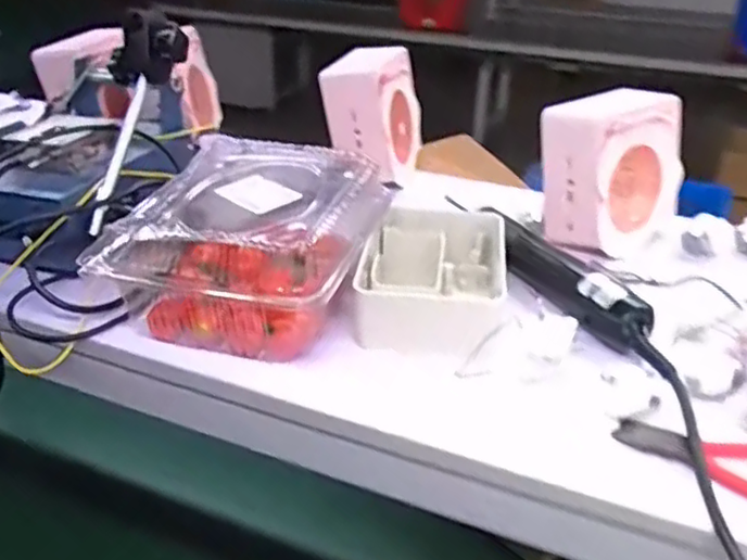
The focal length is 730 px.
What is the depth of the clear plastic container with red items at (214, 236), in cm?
55.2
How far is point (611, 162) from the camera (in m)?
0.59
